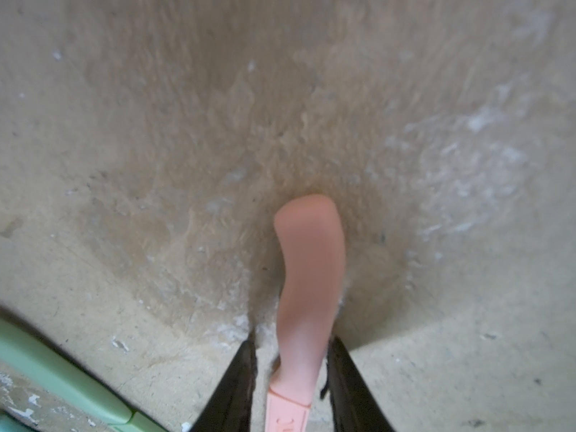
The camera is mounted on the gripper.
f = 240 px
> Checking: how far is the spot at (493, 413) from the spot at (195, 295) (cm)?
roughly 12.9 cm
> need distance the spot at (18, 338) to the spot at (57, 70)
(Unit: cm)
roughly 12.5 cm
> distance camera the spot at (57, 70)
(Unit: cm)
roughly 6.4 cm
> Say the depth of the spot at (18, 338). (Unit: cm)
roughly 11.6 cm
